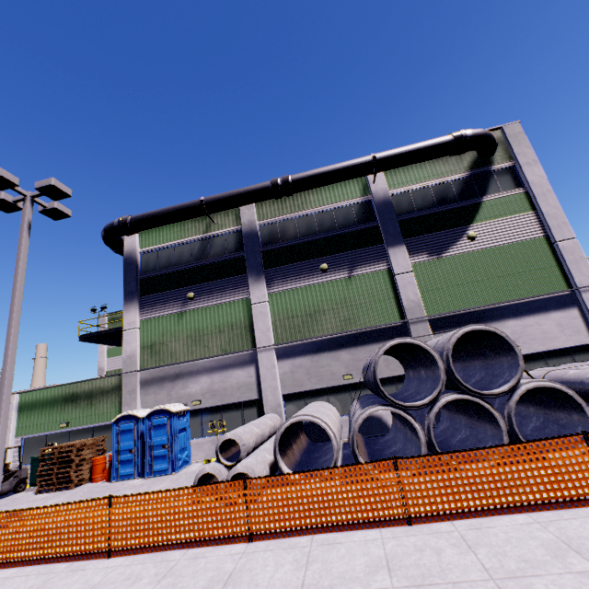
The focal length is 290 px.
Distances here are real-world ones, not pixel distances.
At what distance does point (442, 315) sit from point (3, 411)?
16.8 meters

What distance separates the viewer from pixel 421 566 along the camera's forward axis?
420 centimetres

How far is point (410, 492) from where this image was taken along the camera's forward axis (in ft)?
17.8

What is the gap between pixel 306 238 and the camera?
57.0 feet

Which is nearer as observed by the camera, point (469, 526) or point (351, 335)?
point (469, 526)

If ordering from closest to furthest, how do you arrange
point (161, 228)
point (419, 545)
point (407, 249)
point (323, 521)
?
1. point (419, 545)
2. point (323, 521)
3. point (407, 249)
4. point (161, 228)

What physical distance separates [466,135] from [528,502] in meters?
16.5

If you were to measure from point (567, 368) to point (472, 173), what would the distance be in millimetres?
11138

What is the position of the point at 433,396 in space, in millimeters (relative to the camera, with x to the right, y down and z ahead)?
(3924, 2862, 8289)

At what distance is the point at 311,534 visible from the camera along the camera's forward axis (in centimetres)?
558

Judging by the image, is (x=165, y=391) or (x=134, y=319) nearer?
(x=165, y=391)

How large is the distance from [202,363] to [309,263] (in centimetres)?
820

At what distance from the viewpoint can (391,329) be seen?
598 inches

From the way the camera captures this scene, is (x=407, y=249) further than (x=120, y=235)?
No

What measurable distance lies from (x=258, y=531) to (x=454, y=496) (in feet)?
12.2

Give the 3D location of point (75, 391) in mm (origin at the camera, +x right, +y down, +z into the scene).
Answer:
(-12868, 5692, 17266)

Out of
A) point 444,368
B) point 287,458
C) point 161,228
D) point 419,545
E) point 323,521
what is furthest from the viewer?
point 161,228

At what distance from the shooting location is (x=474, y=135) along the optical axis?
50.7 ft

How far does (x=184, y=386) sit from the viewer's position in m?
16.2

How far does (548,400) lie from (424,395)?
12.1 feet

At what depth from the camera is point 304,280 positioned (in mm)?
16719

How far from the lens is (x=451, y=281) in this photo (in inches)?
604

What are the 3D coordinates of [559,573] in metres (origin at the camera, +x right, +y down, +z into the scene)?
(3.27, 3.45, 3.64)
